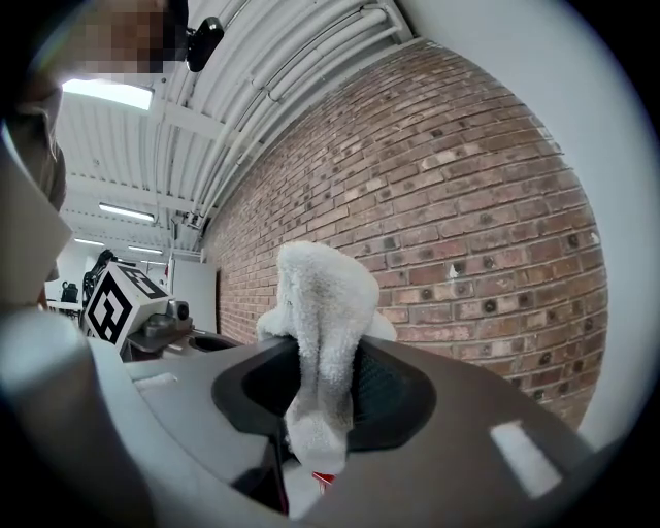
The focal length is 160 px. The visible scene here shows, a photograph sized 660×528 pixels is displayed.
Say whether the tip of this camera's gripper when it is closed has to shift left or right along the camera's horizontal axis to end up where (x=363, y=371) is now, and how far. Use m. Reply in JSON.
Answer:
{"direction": "right", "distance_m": 0.027}

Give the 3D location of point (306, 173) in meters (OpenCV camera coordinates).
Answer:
(-0.116, -0.492, 0.829)

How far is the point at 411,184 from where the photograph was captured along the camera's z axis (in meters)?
0.461

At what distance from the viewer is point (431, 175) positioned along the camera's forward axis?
0.420 metres

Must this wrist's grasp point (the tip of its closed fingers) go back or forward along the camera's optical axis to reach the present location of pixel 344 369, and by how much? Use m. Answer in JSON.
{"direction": "back", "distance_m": 0.029}

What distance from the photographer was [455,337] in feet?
1.102

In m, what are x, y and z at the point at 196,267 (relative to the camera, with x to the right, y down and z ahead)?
(-1.514, 0.096, 1.504)

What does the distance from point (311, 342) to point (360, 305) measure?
1.33 inches

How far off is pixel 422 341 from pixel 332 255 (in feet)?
1.589

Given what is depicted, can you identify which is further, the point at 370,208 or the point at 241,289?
the point at 241,289

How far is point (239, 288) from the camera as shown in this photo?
127.2cm

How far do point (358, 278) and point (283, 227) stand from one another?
35.25 inches

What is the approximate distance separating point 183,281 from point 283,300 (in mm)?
2016

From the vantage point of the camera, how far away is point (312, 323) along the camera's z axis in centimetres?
8.0

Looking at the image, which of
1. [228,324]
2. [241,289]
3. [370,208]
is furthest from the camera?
[228,324]

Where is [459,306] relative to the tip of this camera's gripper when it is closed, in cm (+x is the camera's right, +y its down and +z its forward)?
(37.0, 7.7, 23.7)

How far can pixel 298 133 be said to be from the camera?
978mm

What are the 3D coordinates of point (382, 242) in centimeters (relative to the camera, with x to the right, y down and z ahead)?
(18.8, -5.6, 51.5)

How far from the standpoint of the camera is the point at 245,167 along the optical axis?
5.350ft

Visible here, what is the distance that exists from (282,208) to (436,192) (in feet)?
2.731

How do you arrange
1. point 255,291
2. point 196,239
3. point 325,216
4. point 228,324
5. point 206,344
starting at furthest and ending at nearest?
point 196,239 > point 228,324 > point 255,291 > point 325,216 > point 206,344

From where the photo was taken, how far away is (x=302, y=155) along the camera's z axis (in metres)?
0.889

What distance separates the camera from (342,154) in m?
0.673

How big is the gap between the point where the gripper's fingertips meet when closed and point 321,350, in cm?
2.5

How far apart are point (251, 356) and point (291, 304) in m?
0.033

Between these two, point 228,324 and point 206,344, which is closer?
point 206,344

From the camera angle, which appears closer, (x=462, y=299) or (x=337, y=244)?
(x=462, y=299)
